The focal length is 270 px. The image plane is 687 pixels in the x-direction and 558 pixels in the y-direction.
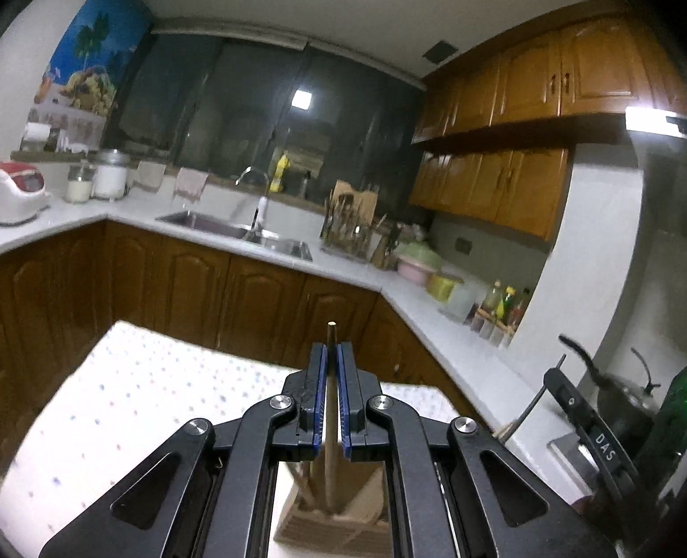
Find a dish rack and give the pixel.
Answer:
[351,229]

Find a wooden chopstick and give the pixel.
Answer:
[330,333]

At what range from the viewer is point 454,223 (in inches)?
68.71

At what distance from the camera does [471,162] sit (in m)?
1.23

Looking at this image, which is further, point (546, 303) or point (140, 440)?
point (546, 303)

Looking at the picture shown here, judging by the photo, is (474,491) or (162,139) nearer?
(474,491)

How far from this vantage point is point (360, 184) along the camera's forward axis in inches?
71.46

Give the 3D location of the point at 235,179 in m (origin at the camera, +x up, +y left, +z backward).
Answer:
(0.645, 0.685, -1.569)

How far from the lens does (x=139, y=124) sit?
132.5 centimetres

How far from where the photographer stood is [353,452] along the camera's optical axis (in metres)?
0.07

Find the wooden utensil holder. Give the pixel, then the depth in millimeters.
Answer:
(364,498), 196 millimeters

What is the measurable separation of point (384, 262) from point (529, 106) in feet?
3.99

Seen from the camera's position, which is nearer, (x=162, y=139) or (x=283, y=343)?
(x=283, y=343)

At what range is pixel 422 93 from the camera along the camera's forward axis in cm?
170.5

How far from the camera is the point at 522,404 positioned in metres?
0.57

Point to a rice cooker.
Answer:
(15, 195)

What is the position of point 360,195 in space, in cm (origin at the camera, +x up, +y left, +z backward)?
(49.5, -10.3, -156.2)

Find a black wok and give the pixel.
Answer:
(619, 396)

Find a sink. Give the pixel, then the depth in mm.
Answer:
[236, 229], 1449 mm

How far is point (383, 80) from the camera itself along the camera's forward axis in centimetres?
162.9

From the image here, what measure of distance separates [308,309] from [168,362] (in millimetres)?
881

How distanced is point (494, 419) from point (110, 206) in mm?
1799

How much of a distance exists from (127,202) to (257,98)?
3.611 feet
